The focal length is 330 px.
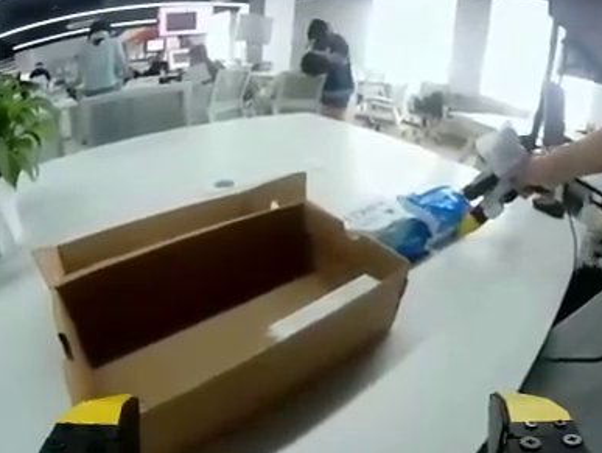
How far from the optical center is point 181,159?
0.782 metres

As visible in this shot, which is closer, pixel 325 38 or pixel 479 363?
pixel 479 363

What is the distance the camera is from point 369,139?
1073mm

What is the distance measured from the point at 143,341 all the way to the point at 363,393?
8.74 inches

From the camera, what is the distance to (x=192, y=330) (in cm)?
31.6

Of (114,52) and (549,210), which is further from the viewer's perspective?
(114,52)

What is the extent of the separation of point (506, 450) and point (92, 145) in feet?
4.346

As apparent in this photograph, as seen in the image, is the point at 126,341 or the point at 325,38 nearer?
the point at 126,341

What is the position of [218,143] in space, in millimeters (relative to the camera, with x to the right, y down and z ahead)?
(-237, -241, 914)

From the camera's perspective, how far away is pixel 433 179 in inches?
30.32

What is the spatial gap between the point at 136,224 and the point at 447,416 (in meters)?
0.432

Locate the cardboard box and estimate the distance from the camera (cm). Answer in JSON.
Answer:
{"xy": [218, 310], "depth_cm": 34.4}

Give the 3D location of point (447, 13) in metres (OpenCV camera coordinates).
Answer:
(2.261, -3.458, 4.062)

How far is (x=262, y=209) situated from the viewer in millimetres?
482

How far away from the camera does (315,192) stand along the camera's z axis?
0.636 m

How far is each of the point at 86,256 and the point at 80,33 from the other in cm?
670.7

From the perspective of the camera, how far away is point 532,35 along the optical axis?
326.9cm

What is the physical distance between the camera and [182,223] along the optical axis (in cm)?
45.2
